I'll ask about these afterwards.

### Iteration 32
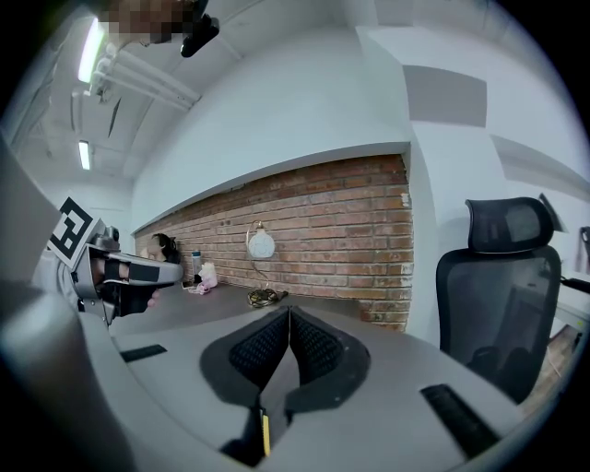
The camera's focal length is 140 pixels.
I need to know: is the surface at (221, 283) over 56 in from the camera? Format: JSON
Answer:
{"answer": false}
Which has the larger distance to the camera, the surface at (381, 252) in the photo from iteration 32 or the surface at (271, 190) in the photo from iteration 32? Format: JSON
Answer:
{"answer": "surface at (271, 190) in the photo from iteration 32"}
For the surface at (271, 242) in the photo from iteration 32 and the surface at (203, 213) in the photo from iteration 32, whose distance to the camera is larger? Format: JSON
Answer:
{"answer": "surface at (203, 213) in the photo from iteration 32"}

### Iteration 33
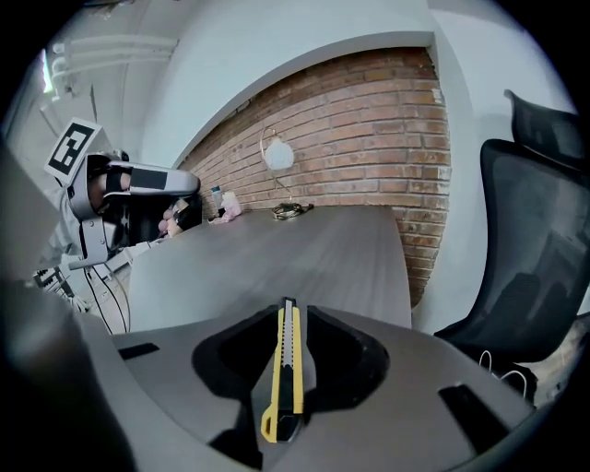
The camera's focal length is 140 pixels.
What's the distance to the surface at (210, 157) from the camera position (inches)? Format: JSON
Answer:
{"answer_in": 38.0}
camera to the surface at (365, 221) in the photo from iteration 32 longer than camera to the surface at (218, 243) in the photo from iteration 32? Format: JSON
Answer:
{"answer": false}
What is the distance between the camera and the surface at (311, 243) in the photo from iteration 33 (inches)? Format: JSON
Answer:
{"answer_in": 13.7}
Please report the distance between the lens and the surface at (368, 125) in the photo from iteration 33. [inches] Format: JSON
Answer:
{"answer_in": 16.6}
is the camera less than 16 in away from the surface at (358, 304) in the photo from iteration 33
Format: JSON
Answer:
{"answer": true}
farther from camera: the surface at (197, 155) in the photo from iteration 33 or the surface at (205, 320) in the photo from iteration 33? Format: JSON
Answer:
{"answer": "surface at (197, 155) in the photo from iteration 33"}
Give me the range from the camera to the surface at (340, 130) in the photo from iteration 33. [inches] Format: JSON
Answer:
{"answer_in": 19.1}
